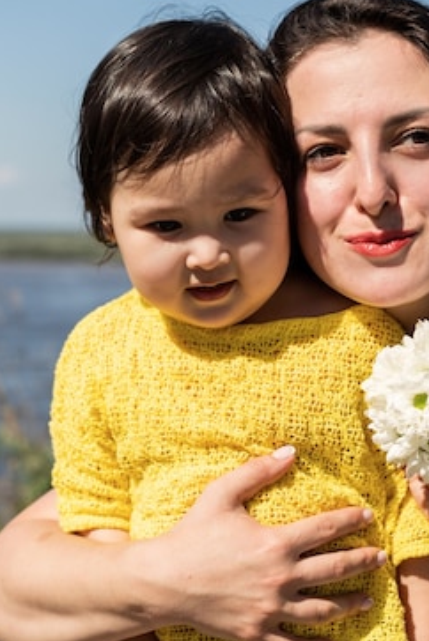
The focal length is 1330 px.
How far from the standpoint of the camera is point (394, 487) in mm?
2309

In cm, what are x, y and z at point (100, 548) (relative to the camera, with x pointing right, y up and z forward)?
(-20, -40, 233)

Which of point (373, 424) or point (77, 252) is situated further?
point (77, 252)

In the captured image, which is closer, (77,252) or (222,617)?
(222,617)

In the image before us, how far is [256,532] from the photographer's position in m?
2.19

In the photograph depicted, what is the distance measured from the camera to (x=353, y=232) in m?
2.26

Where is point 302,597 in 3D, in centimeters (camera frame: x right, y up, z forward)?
(15, -46, 221)

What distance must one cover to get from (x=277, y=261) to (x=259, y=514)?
431 millimetres

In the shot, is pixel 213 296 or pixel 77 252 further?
pixel 77 252

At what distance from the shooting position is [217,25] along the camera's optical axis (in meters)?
2.39

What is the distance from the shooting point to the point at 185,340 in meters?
2.35

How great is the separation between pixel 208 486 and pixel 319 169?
22.8 inches

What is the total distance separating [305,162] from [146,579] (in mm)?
763

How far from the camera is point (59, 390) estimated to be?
249 cm

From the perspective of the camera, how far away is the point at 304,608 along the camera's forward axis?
2189mm

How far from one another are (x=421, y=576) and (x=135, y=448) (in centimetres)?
54

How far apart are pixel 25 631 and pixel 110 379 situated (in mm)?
503

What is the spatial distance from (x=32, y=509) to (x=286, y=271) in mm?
746

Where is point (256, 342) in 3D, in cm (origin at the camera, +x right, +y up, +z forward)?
(7, -4, 232)

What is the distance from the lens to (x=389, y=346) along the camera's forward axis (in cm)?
230

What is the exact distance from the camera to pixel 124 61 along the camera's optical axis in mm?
2335
